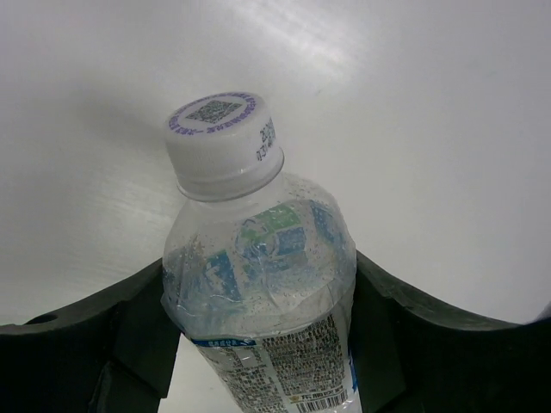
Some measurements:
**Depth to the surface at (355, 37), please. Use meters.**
0.206 m

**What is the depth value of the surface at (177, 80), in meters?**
0.185 m

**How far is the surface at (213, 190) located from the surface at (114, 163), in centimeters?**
12.7 cm

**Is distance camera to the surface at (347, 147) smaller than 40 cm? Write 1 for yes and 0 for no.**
1

